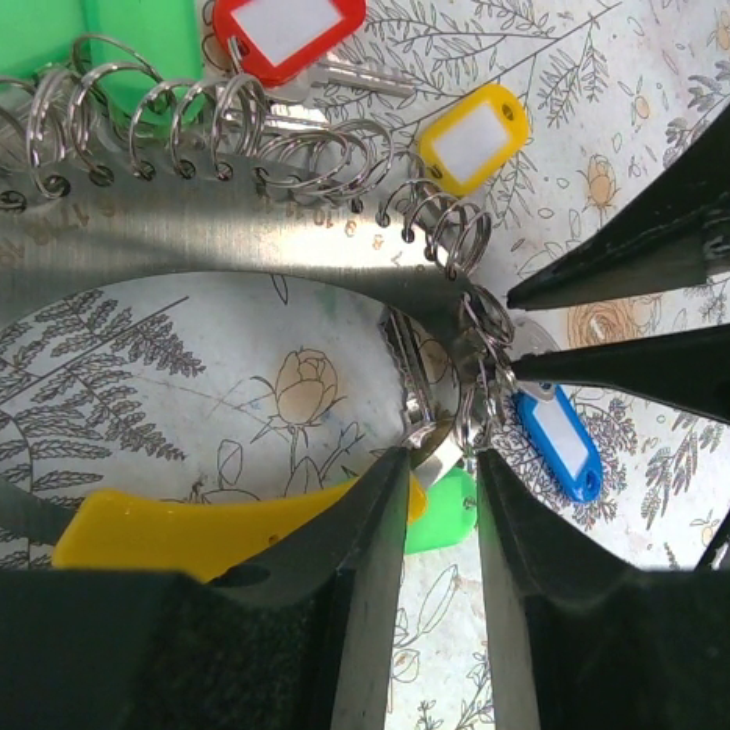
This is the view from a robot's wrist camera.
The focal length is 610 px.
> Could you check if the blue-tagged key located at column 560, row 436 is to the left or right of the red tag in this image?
right
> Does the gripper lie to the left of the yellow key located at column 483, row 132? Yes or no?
yes
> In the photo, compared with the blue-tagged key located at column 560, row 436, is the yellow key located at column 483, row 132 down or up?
up
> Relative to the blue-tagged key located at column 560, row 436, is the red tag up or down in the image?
up
